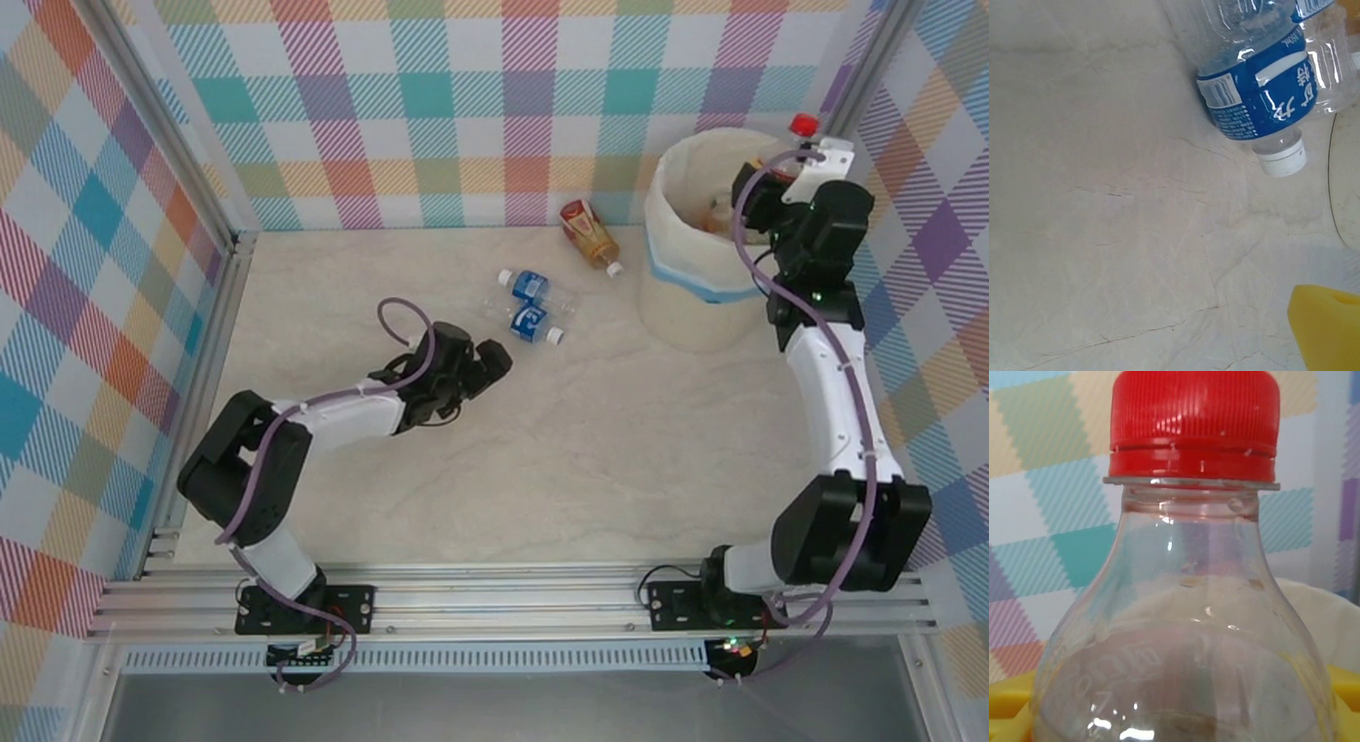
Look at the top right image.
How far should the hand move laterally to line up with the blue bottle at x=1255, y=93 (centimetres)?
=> About 6.5 cm to the right.
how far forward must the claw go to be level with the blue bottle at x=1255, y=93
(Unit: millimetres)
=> About 101 mm, forward only.
